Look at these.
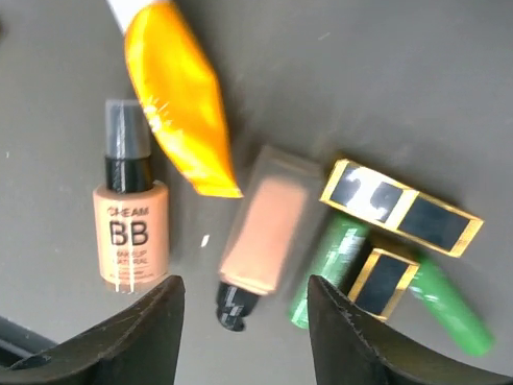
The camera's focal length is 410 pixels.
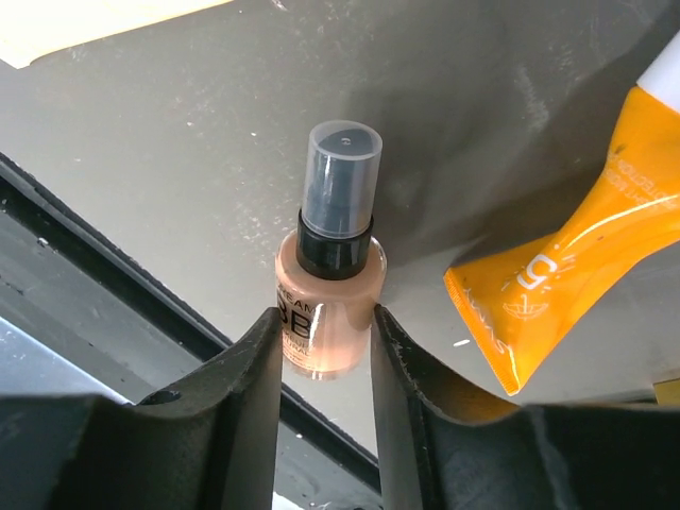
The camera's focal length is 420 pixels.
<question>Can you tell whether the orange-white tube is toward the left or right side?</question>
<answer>Right.</answer>
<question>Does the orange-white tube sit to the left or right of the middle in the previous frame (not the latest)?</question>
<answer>Left.</answer>
